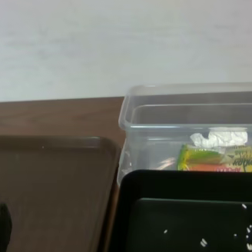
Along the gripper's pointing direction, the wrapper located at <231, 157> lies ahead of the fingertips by 20.8cm.
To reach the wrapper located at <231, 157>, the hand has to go right.
